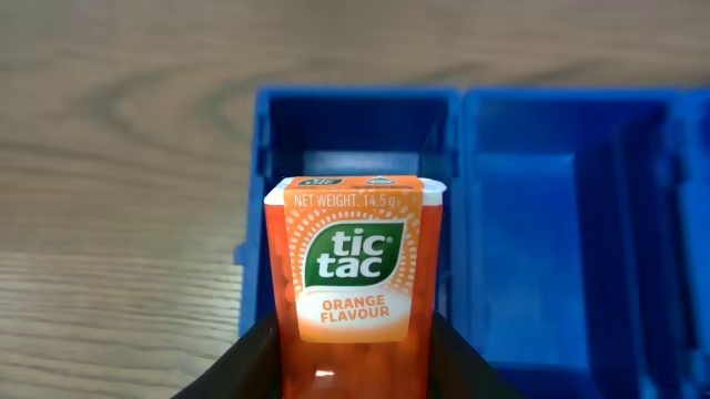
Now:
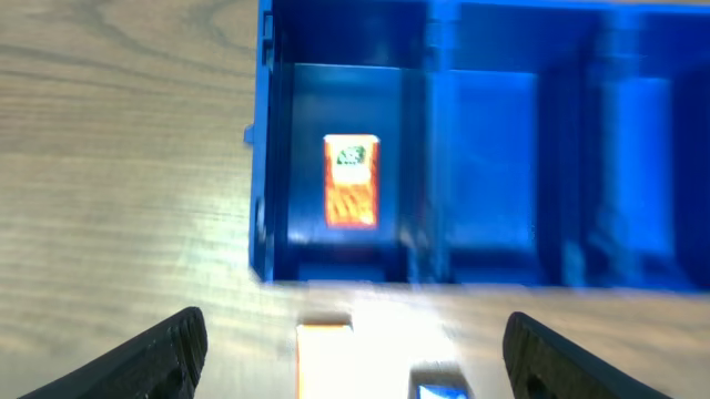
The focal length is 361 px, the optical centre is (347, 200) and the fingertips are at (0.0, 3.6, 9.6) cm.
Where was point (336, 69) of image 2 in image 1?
[347, 159]
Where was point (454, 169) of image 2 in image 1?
[488, 272]
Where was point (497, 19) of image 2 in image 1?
[521, 110]
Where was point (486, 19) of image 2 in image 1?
[510, 110]
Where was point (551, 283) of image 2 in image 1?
out of view
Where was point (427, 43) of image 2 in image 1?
[447, 141]
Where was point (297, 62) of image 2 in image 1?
[305, 151]
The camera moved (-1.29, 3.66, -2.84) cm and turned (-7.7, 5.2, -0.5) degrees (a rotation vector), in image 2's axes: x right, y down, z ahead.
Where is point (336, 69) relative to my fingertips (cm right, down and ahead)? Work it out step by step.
Match in image 1: (347, 159)
Lens distortion: small
Without the rotation = (347, 159) rotated by (7.7, -5.2, 0.5) degrees = (314, 108)
Disparity in y = 108 - 69 = 39 px
Pixels from centre = 108 - 200 = -92 px
Depth = (focal length × move down - pixels from centre × move ahead) / disparity = (361 × 3.66 - (-92) × (-2.84)) / 39 = (1321.26 - 261.28) / 39 = 1059.98 / 39 = 27.2 cm
Right of the camera = (x - centre x) × depth / focal length = (336 - 347) × 27.2 / 361 = -0.8 cm
Down from the camera = (y - centre y) × depth / focal length = (69 - 200) × 27.2 / 361 = -9.9 cm
From the fingertips = (right, down, depth) - fingertips = (-0.8, -9.9, 27.2) - (0.0, 3.6, 9.6) = (-0.8, -13.5, 17.6) cm
Is that point where the fingertips would close? no
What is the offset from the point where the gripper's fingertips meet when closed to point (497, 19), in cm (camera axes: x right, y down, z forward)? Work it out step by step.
Match in image 1: (521, 110)
Lens distortion: small
Without the rotation = (521, 110) rotated by (7.7, -5.2, 0.5) degrees = (490, 62)
Disparity in y = 62 - 19 = 43 px
Pixels from centre = 62 - 200 = -138 px
Depth = (focal length × move down - pixels from centre × move ahead) / disparity = (361 × 3.66 - (-138) × (-2.84)) / 43 = (1321.26 - 391.92) / 43 = 929.34 / 43 = 21.6 cm
Right of the camera ≈ 9.1 cm
Down from the camera ≈ -11.0 cm
From the fingertips = (right, down, depth) - fingertips = (9.1, -11.0, 21.6) - (0.0, 3.6, 9.6) = (9.1, -14.6, 12.0) cm
Is that point where the fingertips would close? no
